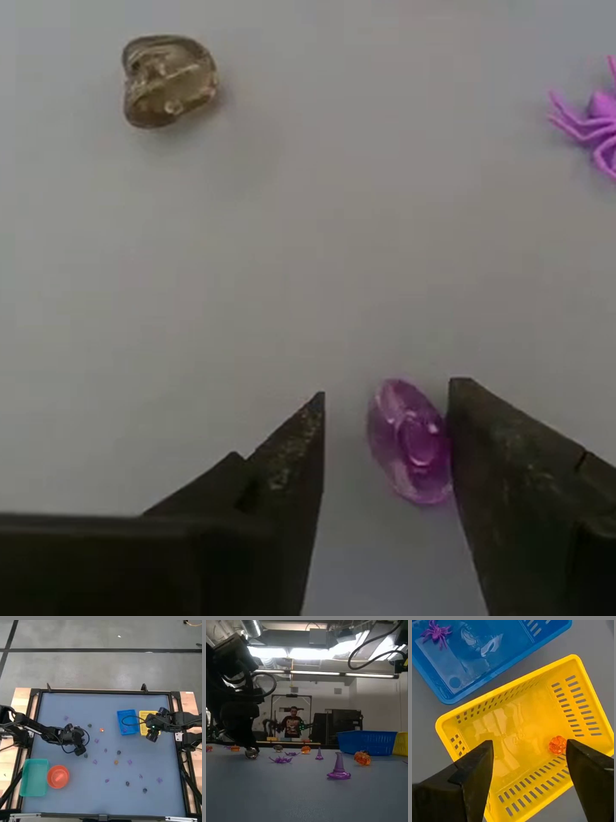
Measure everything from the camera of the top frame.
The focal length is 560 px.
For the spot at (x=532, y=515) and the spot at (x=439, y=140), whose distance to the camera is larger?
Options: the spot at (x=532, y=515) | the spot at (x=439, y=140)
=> the spot at (x=439, y=140)
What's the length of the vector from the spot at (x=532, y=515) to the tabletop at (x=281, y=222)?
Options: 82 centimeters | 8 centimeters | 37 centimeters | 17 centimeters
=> 8 centimeters
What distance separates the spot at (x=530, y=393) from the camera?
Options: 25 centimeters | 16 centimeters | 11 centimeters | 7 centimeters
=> 11 centimeters
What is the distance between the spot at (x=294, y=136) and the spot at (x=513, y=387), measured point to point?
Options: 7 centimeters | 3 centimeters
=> 7 centimeters
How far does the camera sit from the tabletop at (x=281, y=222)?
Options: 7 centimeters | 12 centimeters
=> 12 centimeters
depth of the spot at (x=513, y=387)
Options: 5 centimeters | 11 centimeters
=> 11 centimeters
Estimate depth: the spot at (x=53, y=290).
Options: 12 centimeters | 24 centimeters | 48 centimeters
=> 12 centimeters
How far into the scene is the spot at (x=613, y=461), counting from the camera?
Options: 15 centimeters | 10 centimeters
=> 10 centimeters
